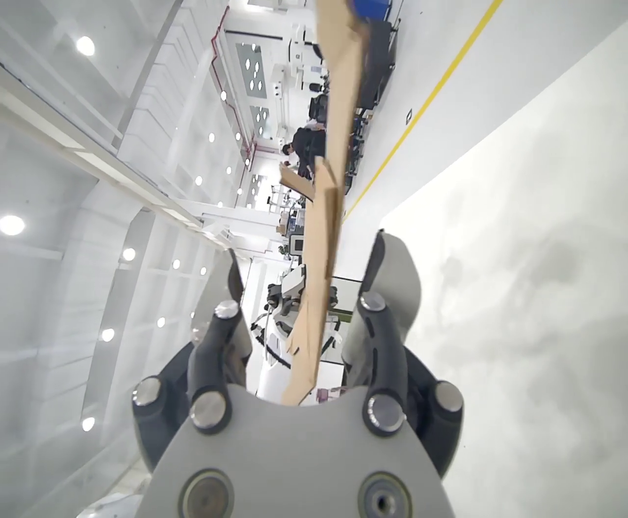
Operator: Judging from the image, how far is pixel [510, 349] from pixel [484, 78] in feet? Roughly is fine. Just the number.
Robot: 5
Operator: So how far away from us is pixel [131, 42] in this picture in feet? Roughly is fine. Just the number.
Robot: 12
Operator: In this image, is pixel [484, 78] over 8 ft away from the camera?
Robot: no
